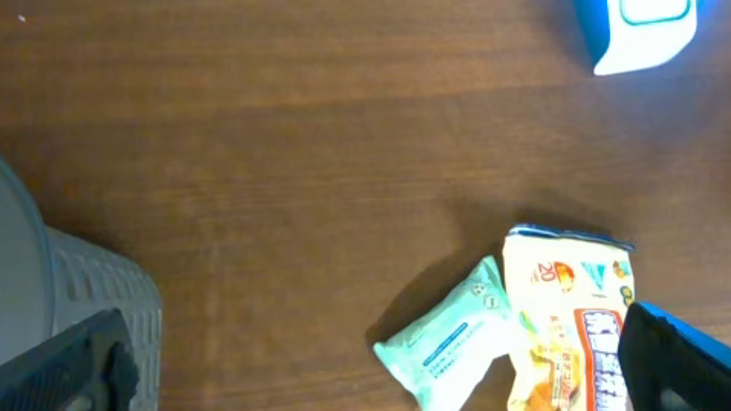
Q: How far should the hand move laterally to line up with the teal packet, in mm? No need to be exact.
A: Right 51 millimetres.
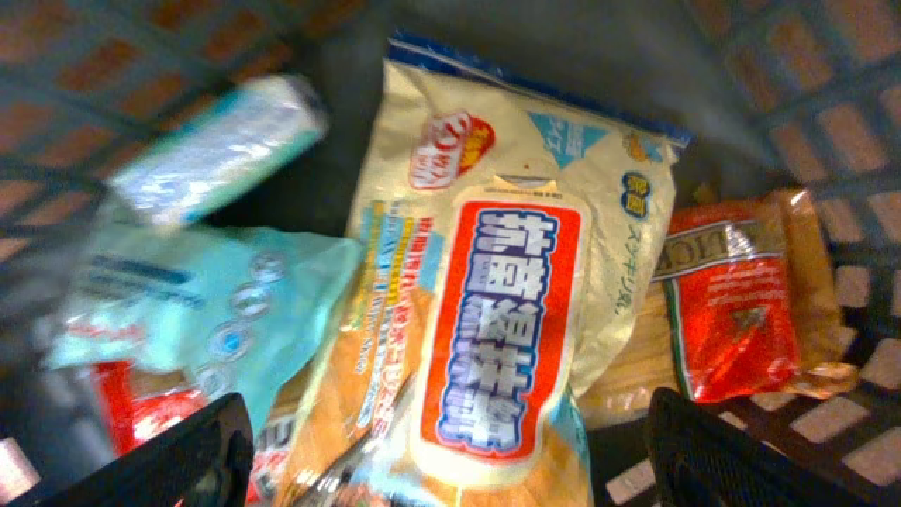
Q: How far should the hand move laterally to line up with the teal packet at 204,302, in mm? No need to be exact.
A: Left 97 millimetres.
